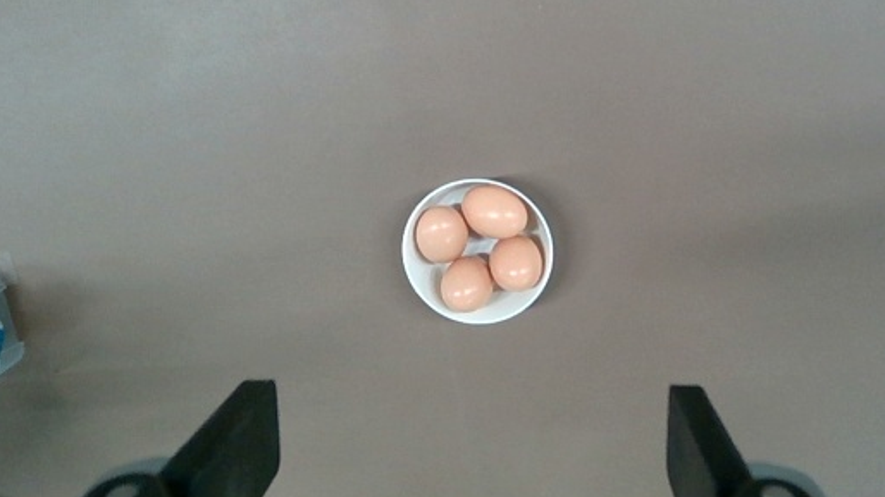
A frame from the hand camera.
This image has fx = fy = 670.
The egg at pixel (439, 231) is positioned to the gripper's left.
The approach-axis offset between the TCP and the egg at pixel (439, 231) is 35.8 centimetres.
Relative to the end effector, the bowl at pixel (424, 274) falls on the left.
